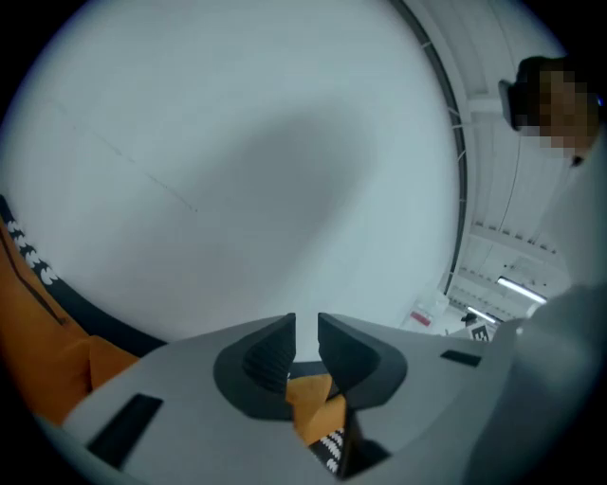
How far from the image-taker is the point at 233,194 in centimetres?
20.7

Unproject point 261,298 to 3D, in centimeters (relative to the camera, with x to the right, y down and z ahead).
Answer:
(-9.1, 11.8, 28.4)

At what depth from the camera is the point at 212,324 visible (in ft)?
0.793

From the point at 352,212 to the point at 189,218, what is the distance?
338 mm

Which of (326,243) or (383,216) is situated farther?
(383,216)

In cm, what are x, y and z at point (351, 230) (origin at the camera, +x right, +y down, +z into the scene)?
(12.1, -3.3, 35.6)

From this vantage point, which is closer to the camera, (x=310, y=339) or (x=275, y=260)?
(x=275, y=260)

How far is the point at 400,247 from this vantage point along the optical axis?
1.756 ft

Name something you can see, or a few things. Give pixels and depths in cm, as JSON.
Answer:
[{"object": "distant red-striped label", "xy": [424, 319], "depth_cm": 85.2}]

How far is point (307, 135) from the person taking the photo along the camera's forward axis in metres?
0.232

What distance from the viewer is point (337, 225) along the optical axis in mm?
329

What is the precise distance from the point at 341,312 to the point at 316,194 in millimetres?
386

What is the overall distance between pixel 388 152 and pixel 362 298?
50.3 centimetres

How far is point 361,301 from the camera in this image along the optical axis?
493 millimetres

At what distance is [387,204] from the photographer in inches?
15.96

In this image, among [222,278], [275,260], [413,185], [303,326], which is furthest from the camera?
[413,185]

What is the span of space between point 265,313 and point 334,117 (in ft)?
1.497

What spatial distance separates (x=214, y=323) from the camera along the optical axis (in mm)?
244
